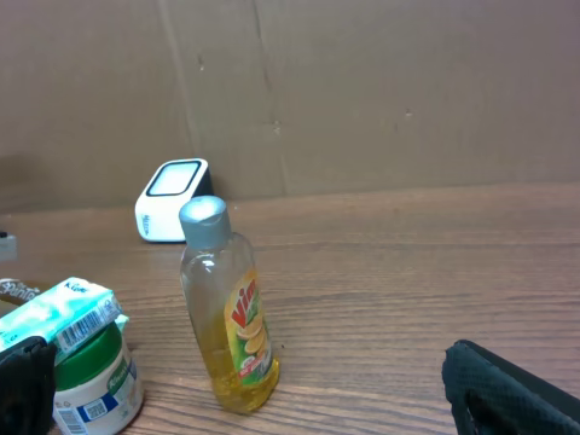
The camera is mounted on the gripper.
Distance of the spot at (18, 33) from the lens?
about 61.9 cm
Please give distance of the spot at (104, 291) from the spot at (422, 376).
about 24.5 cm
Which has the larger depth value, the spot at (386, 254) or the spot at (576, 407)?
the spot at (386, 254)
Checking: how far is the spot at (209, 357) from my camera right now?
about 27.4 cm
How far into the scene is the spot at (387, 121), counting from the camera?
about 57.1 cm
How far from the camera would you say the spot at (104, 291) is?
about 27.3 cm
